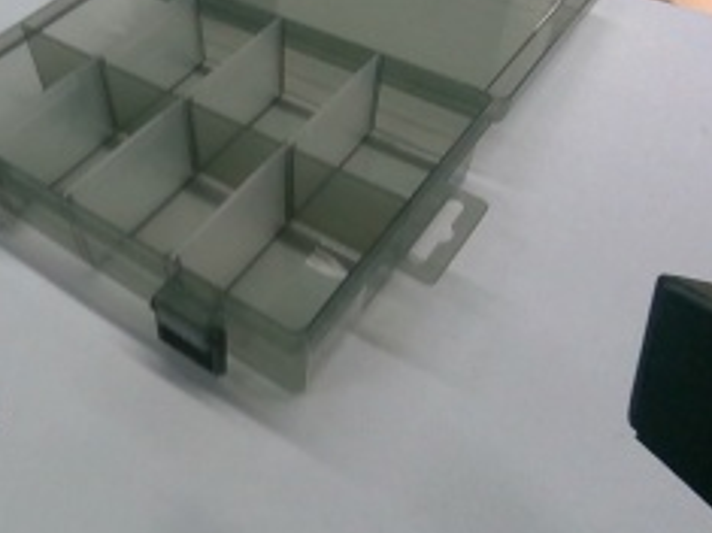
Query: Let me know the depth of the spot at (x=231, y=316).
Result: 19.3cm
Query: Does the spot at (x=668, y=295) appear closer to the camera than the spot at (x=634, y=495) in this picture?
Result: yes
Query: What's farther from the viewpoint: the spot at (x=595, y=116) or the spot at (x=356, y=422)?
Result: the spot at (x=595, y=116)
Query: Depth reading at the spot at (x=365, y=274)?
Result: 20.3cm
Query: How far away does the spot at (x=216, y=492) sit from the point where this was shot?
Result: 19.9cm
